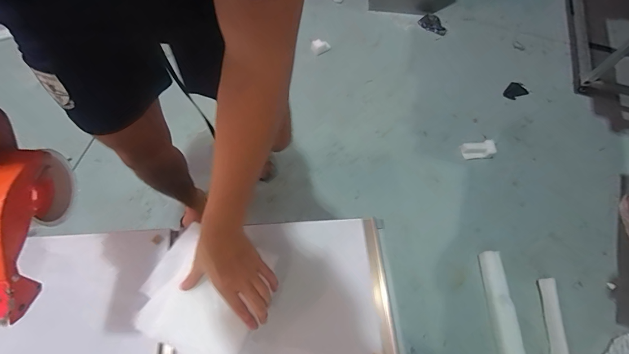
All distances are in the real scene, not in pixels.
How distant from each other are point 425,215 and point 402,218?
0.088 m

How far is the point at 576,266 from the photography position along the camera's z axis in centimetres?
114.0

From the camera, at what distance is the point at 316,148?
134.5cm

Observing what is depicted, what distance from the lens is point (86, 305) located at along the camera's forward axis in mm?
706

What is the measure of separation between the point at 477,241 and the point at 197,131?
114.3 cm

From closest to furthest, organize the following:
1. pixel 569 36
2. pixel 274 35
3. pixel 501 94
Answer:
pixel 274 35 < pixel 501 94 < pixel 569 36

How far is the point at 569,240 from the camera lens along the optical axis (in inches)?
46.79

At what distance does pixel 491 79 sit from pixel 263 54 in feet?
5.022

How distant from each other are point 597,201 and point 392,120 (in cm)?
86.0

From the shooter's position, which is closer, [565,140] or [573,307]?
[573,307]

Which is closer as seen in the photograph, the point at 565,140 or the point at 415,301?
the point at 415,301

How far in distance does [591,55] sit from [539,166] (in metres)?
0.724

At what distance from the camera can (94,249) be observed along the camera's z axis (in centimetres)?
76.2

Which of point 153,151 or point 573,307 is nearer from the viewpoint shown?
point 153,151

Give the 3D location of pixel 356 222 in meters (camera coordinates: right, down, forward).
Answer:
(0.079, 0.086, 0.609)

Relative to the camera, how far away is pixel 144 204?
1.169 meters

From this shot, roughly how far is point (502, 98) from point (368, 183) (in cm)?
78.4

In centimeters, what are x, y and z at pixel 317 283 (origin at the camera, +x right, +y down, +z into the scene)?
(0.6, 18.6, 56.0)

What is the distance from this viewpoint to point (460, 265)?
3.780 feet

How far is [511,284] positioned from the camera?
1.095 metres

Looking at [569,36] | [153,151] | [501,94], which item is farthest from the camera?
[569,36]

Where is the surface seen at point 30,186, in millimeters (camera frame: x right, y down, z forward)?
(-300, 10, 335)

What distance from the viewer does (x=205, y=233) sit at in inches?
17.54
